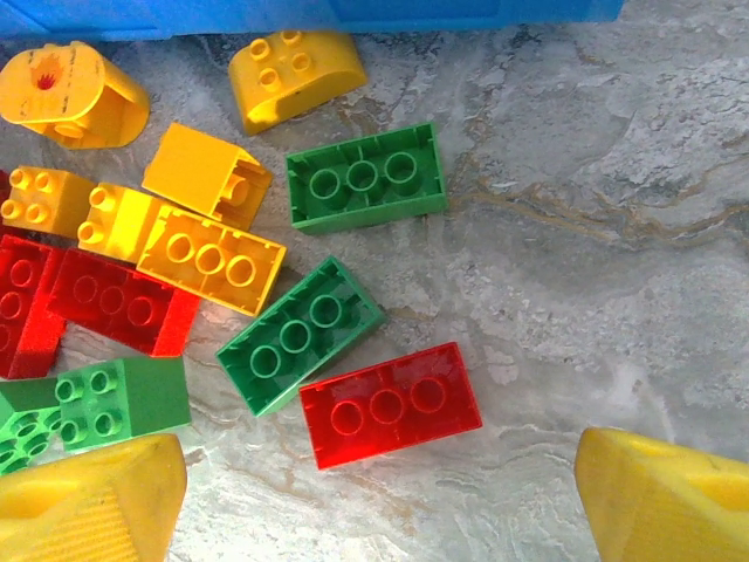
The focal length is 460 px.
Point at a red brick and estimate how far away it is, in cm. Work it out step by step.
Position in the image: (390, 404)
Endpoints: (309, 430), (470, 384)
Size in pixels = √((470 − 309)² + (430 − 384)²) = 167 px
Real size ≈ 6.3 cm
Distance = focal length × real size / size in pixels = 460 × 6.3 / 167 = 17.4 cm
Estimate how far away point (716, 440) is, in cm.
16.4
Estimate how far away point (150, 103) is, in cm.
24.1
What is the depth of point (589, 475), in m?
0.089
